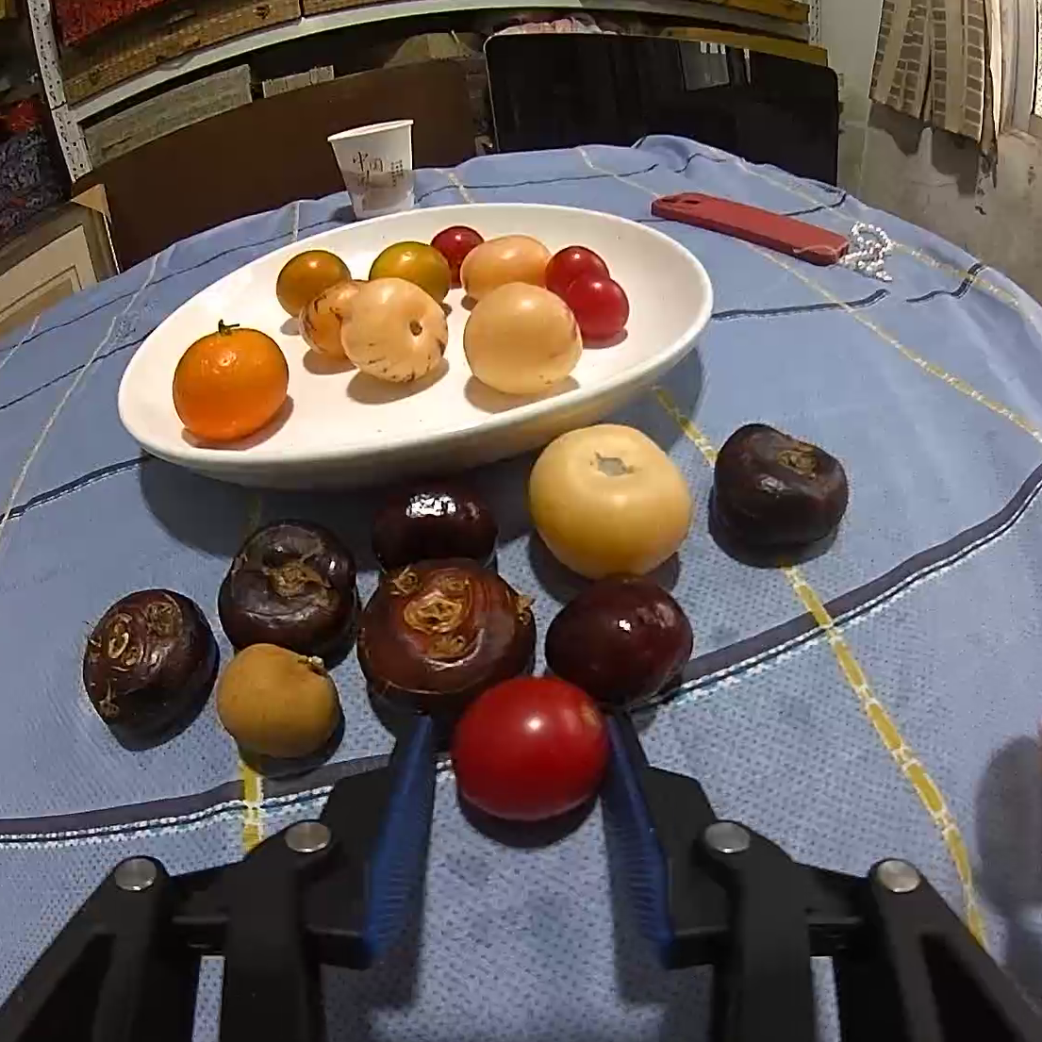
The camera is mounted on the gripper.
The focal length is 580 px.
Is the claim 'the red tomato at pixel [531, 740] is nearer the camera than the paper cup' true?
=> yes
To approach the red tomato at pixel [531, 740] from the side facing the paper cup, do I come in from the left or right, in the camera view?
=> left
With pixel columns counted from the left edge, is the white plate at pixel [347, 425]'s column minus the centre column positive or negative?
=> negative
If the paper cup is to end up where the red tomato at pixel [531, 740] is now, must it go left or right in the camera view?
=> right
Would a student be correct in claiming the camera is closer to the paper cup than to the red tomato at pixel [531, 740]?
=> no
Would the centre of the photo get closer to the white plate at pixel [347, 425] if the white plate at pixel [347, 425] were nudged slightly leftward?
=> no
